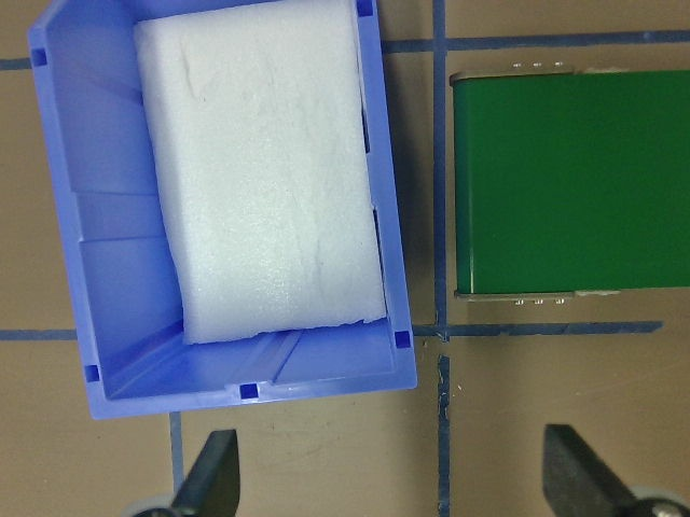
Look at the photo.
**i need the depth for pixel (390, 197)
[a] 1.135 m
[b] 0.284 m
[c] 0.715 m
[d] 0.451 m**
[b] 0.284 m

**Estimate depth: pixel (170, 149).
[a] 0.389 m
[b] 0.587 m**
[a] 0.389 m

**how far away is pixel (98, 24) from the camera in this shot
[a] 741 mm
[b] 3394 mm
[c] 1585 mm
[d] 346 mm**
[d] 346 mm

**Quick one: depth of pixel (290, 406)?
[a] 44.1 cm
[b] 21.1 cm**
[a] 44.1 cm

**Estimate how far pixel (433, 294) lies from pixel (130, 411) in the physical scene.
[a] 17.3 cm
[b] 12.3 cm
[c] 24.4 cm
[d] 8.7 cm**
[c] 24.4 cm

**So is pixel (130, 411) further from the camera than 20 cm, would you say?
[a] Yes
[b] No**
[a] Yes

